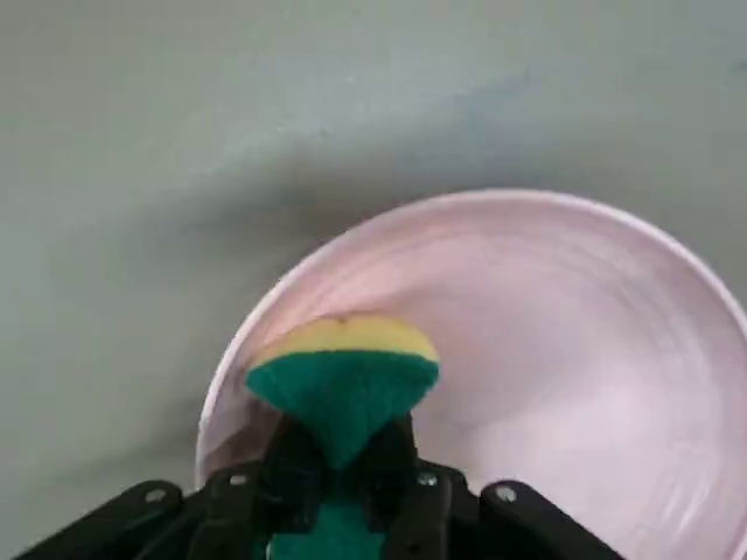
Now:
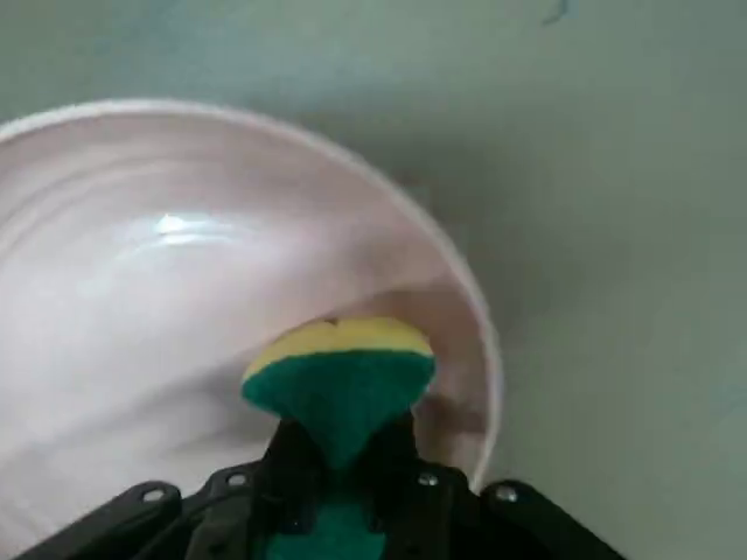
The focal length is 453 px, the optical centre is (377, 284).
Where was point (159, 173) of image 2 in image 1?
[477, 242]
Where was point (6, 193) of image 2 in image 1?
[357, 258]
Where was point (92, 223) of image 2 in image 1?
[407, 284]
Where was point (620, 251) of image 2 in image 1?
out of view
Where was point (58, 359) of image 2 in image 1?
hidden
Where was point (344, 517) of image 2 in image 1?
moved
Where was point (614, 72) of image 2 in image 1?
out of view
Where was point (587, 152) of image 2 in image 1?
out of view
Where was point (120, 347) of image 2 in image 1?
hidden
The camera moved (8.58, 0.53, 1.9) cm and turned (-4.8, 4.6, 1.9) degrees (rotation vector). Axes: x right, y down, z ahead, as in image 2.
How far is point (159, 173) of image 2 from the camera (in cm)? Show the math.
Match in image 1: (477, 242)
Lens distortion: small
Corrected for the turn = (477, 242) rotated by (4.8, -4.6, -1.9) degrees = (438, 201)
Shift in x = 438 - 159 = 279 px
Pixels from centre = 438 - 377 = 61 px
Depth = (focal length * move right - pixels from centre * move ahead) / shift = (453 * 8.58 - 61 * 1.9) / 279 = (3886.74 - 115.9) / 279 = 3770.84 / 279 = 13.5 cm
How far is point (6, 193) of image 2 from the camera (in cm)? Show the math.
Match in image 1: (357, 258)
Lens distortion: small
Corrected for the turn = (357, 258) rotated by (4.8, -4.6, -1.9) degrees = (319, 221)
Shift in x = 319 - 6 = 313 px
Pixels from centre = 319 - 377 = -58 px
Depth = (focal length * move right - pixels from centre * move ahead) / shift = (453 * 8.58 - (-58) * 1.9) / 313 = (3886.74 - (-110.2)) / 313 = 3996.94 / 313 = 12.8 cm
